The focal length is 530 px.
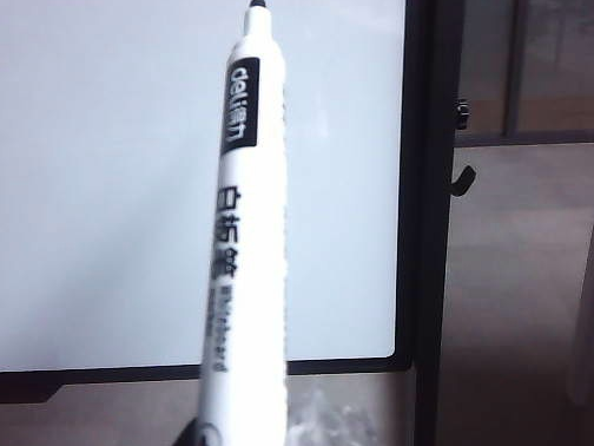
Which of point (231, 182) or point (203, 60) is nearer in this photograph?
point (231, 182)

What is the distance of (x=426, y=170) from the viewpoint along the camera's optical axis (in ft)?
1.324

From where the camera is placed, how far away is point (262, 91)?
0.397ft

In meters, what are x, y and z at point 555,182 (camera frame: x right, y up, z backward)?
(1.293, 0.203, -2.686)

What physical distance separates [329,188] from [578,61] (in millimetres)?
3128

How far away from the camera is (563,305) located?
1.782m

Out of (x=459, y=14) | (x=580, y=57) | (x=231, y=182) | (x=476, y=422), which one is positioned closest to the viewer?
(x=231, y=182)

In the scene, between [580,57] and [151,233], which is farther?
[580,57]

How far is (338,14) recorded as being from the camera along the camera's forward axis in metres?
0.374

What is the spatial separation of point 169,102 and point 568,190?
8.524ft

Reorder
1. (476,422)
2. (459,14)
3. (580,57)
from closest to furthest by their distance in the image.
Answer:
(459,14) → (476,422) → (580,57)

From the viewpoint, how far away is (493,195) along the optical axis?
8.512ft

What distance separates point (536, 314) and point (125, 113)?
5.465ft

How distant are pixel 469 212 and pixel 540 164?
78.3 centimetres

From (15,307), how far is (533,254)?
197.4cm

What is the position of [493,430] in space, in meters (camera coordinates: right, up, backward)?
(0.489, -0.515, -1.342)

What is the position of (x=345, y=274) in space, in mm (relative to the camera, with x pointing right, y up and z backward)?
(42, -44, -463)

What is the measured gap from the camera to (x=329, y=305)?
1.561 feet

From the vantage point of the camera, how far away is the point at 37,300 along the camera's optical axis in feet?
1.545

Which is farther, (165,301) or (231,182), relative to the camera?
(165,301)

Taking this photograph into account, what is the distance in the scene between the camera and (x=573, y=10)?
9.511 feet

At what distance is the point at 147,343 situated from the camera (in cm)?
49.1

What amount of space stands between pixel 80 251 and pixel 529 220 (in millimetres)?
2219
